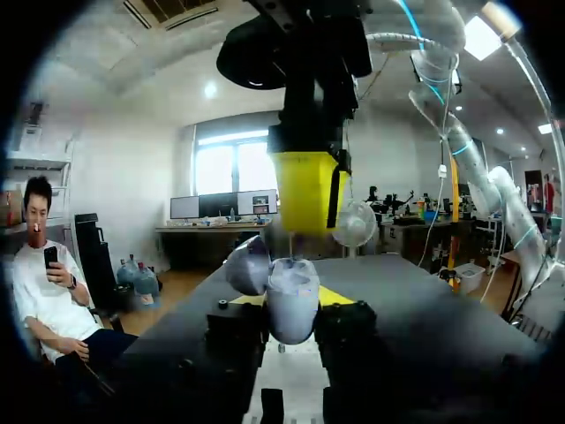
The lavender earbud case near (291,305) appears at a camera distance of 8 cm.
Measured from the camera, pixel (214,109) is 243 cm away.
From the viewpoint of this photo, pixel (186,299) is 37 cm away.
The camera sees pixel (206,255) at a depth of 287 cm.
From the camera's viewpoint, the closer of pixel (199,251) and pixel (357,226) is pixel (357,226).
Looking at pixel (347,168) and pixel (150,288), the camera sits closer to pixel (347,168).
